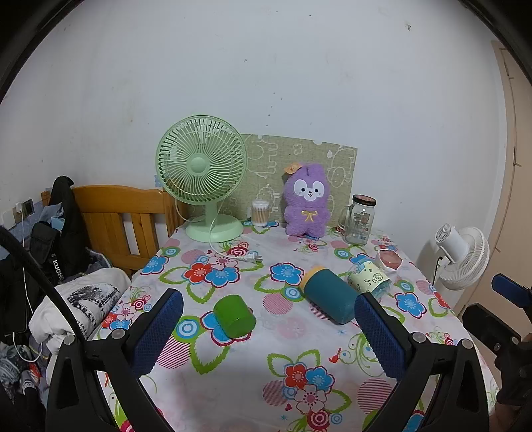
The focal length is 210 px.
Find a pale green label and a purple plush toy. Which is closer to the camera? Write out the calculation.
Pale green label: at (370, 279), depth: about 33.3 cm
Purple plush toy: at (307, 203), depth: about 56.8 cm
Depths: 33.3 < 56.8
Answer: pale green label
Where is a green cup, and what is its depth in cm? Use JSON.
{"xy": [234, 317], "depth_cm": 26.2}
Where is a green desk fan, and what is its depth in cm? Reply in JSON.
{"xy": [202, 176], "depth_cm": 42.2}
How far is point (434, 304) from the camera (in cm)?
32.9
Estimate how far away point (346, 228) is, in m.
0.58
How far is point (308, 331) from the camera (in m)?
0.29
